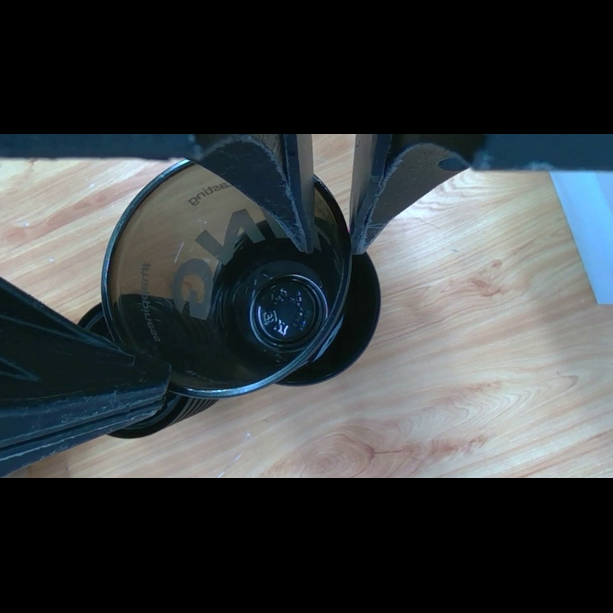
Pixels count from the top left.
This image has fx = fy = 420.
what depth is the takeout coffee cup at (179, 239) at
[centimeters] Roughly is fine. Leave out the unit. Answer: 17
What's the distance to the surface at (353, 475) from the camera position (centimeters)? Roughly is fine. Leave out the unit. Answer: 34
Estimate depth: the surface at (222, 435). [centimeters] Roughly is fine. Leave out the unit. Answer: 35
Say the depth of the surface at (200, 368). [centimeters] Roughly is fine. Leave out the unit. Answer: 16
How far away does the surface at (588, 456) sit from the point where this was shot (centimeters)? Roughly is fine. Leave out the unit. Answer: 31
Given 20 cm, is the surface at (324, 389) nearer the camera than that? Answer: No
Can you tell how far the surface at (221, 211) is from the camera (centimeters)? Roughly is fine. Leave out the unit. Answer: 17
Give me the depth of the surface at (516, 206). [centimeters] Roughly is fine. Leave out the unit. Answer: 31
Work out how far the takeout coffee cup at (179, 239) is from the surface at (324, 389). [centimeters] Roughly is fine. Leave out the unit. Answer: 20
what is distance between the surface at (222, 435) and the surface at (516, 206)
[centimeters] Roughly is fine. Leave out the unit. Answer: 30
